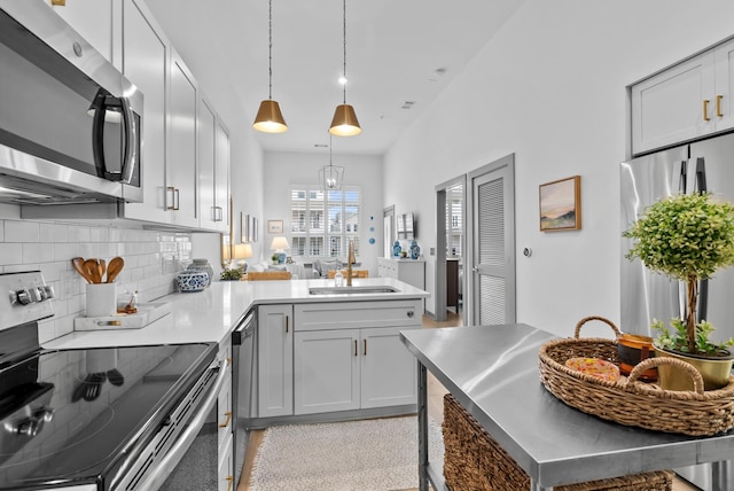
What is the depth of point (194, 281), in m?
2.773
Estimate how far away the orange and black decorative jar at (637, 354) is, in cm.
86.9
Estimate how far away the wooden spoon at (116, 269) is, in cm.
168.4
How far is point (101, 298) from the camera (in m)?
1.624
